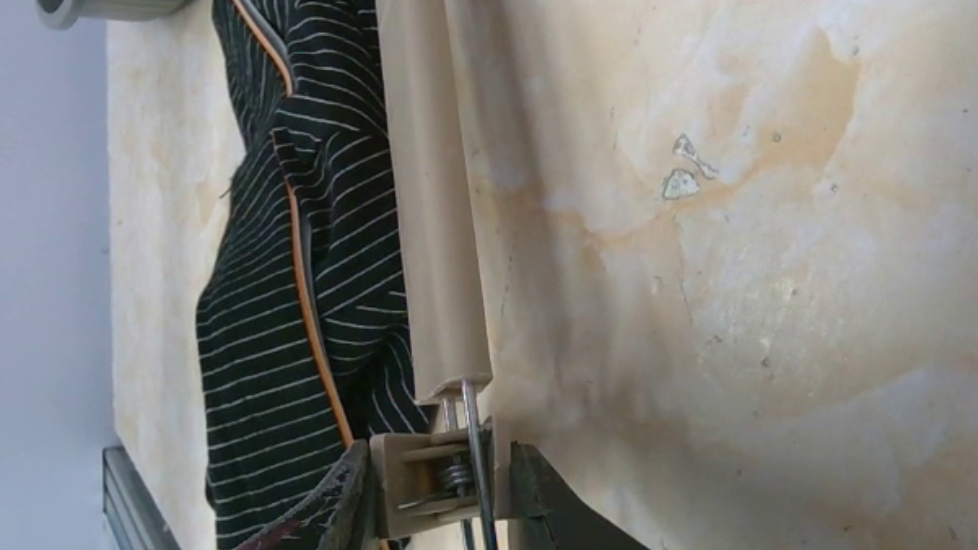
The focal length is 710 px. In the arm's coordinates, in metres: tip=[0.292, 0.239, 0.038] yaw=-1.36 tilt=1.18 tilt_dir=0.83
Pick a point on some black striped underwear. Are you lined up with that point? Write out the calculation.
Black striped underwear: at (290, 288)
Going straight down, the gripper lands at: (555, 444)
Gap right in the picture ≈ -0.067 m
Gap up in the picture ≈ 0.039 m
Picture right, in the arm's axes = (cos(yaw), sin(yaw)) = (cos(-1.36), sin(-1.36)) = (0.209, -0.978)
Picture up, in the arm's axes = (-sin(yaw), cos(yaw)) = (0.978, 0.209)
Move = gap right * picture right + gap up * picture up = -0.067 * (0.209, -0.978) + 0.039 * (0.978, 0.209) = (0.024, 0.074) m
New position = tip + move = (0.292, 0.239) + (0.024, 0.074) = (0.316, 0.313) m
Distance to move = sqrt(0.024^2 + 0.074^2) = 0.078 m
Lined up (within 0.02 m)? 0.078 >= 0.02, so no
